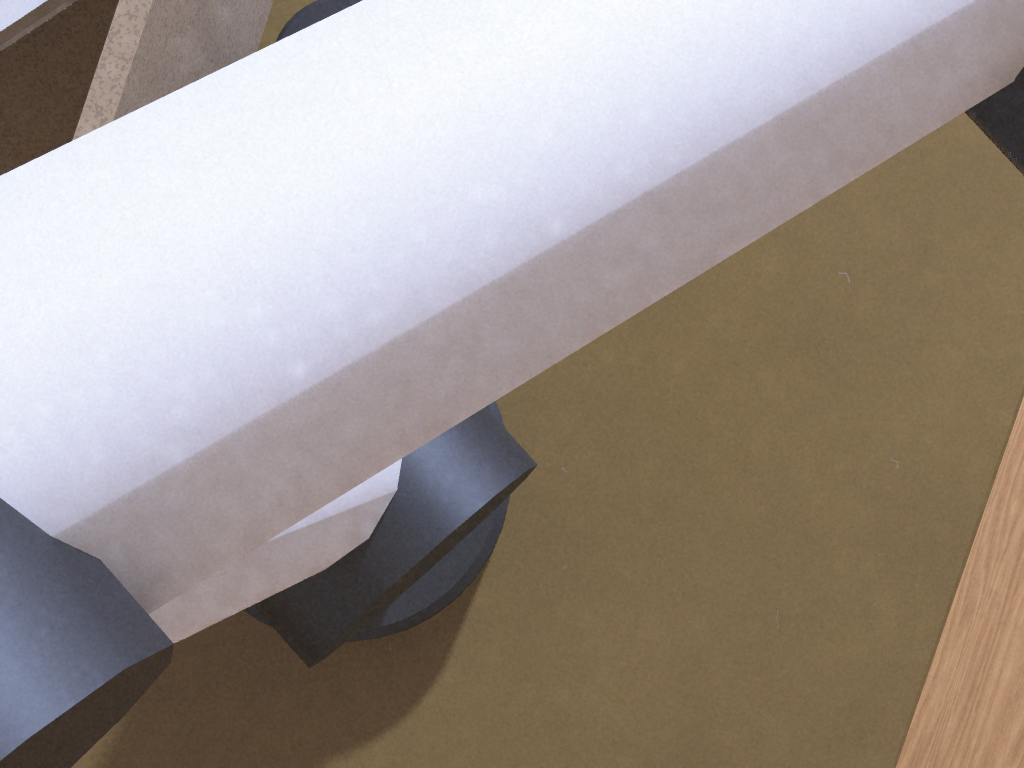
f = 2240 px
### Along the viewing direction, how far away is the point at <186, 466>?
A. 642 mm
B. 384 mm
C. 1071 mm
B

### Along the viewing direction, how far away is the point at <54, 124>?
A. 992 mm
B. 1587 mm
A

### Along the viewing direction, how far away is the point at <33, 124>?
A. 1819 mm
B. 3336 mm
C. 6116 mm
D. 992 mm
D

